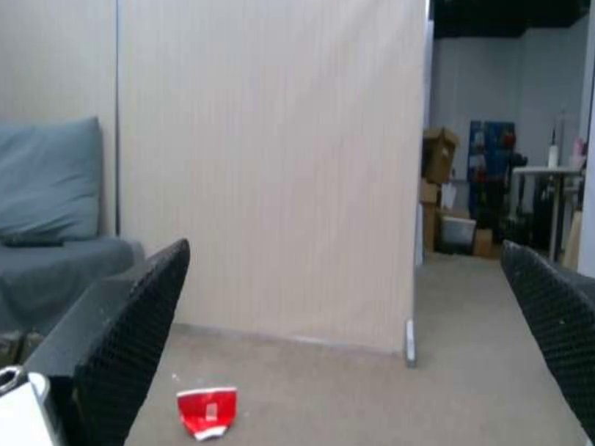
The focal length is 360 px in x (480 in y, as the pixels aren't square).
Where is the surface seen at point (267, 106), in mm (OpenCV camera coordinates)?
(-124, -359, 1489)

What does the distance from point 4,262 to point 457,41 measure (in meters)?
5.766

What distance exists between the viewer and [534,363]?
1.374 m

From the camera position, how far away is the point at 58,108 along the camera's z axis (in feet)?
5.468

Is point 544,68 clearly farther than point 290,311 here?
Yes

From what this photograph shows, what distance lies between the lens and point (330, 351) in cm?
142.7

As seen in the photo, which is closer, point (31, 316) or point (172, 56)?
point (31, 316)

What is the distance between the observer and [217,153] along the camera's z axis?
1.546 m

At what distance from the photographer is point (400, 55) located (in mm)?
1378

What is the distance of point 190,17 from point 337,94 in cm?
66.7

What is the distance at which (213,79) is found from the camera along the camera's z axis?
4.995 feet

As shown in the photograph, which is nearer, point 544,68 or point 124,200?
point 124,200

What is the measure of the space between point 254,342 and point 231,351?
11.9 centimetres

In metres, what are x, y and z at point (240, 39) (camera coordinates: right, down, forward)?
(-0.235, -0.563, 1.488)

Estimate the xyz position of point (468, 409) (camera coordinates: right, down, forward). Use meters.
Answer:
(0.524, 0.430, 1.051)

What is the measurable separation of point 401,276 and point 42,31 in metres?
1.778

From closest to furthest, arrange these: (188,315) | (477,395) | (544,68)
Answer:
(477,395) < (188,315) < (544,68)

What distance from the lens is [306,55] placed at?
1444 mm

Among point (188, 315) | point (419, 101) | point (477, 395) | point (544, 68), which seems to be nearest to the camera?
point (477, 395)

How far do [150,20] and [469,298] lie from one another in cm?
216.7

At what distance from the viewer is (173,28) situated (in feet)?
5.042

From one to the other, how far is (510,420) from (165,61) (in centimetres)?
162.1

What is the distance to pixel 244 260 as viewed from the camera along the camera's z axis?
5.129 ft
